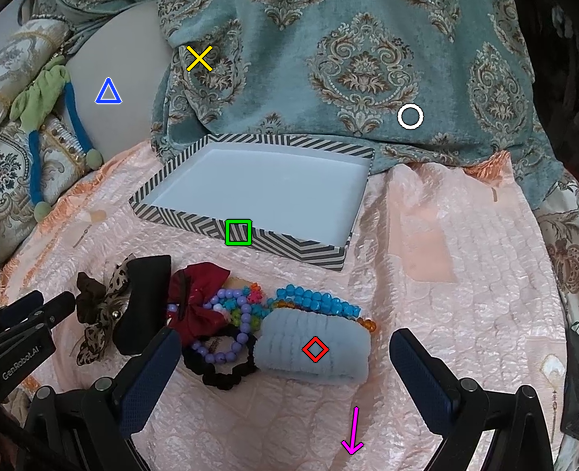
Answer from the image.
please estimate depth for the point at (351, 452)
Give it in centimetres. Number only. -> 11.8
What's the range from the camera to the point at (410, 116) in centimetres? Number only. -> 38.9
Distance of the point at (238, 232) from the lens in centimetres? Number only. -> 26.5
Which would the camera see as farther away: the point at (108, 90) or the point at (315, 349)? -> point at (108, 90)
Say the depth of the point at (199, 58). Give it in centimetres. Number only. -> 40.8
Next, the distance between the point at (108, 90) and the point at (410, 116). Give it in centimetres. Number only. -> 80.0
